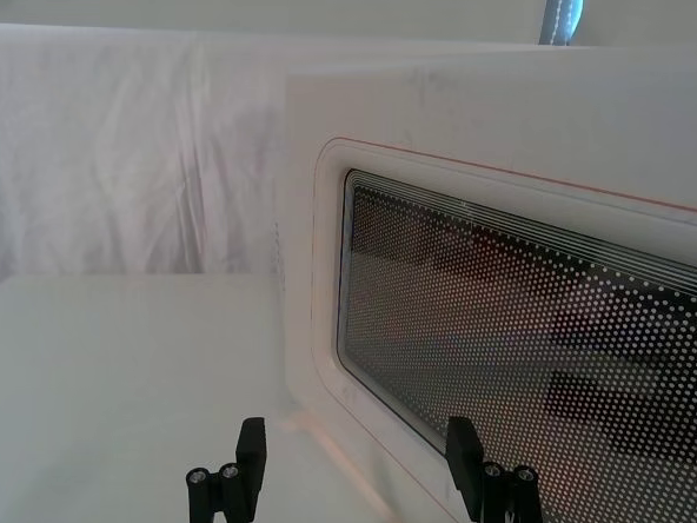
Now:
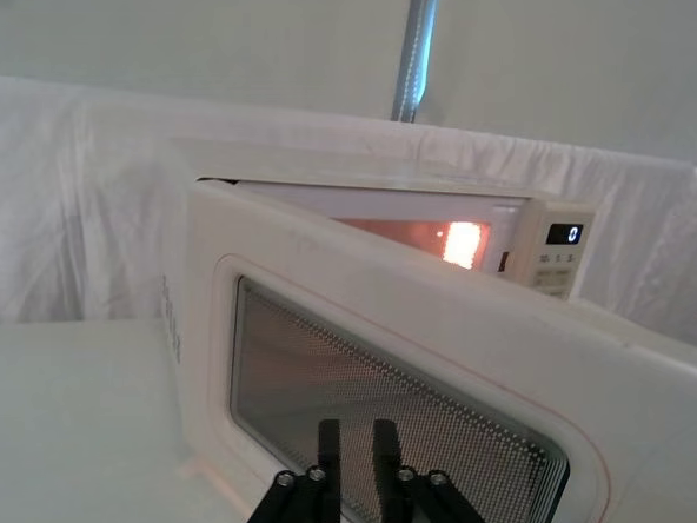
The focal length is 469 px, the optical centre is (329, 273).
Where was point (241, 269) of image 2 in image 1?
[349, 157]
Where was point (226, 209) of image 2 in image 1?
[328, 78]
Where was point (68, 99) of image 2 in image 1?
[185, 44]
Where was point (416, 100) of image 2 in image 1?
[570, 29]
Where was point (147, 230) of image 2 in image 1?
[264, 181]
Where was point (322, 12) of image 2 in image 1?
out of view
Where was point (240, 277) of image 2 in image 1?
[348, 172]
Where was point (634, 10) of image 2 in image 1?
out of view
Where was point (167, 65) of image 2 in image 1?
[287, 18]
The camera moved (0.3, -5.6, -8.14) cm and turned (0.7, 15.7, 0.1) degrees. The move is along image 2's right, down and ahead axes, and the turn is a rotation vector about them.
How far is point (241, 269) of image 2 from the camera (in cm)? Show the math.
Same point in image 1: (349, 157)
Lens distortion: small
With the camera's turn undone = (349, 157) rotated by (-0.7, -15.7, -0.1) degrees = (218, 160)
Disparity in y = 160 - 269 = -109 px
Pixels from centre = 160 - 273 = -113 px
Depth = (focal length * move down - pixels from centre * move ahead) / disparity = (469 * (-5.6) - (-113) * (-8.14)) / (-109) = (-2626.4 - 919.82) / (-109) = -3546.22 / (-109) = 32.5 cm
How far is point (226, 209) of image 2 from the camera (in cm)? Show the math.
Same point in image 1: (328, 78)
Lens distortion: small
With the camera's turn undone = (328, 78) rotated by (-0.7, -15.7, -0.1) degrees = (196, 77)
Disparity in y = 77 - 209 = -132 px
Pixels from centre = 77 - 273 = -196 px
Depth = (focal length * move down - pixels from centre * move ahead) / disparity = (469 * (-5.6) - (-196) * (-8.14)) / (-132) = (-2626.4 - 1595.44) / (-132) = -4221.84 / (-132) = 32.0 cm
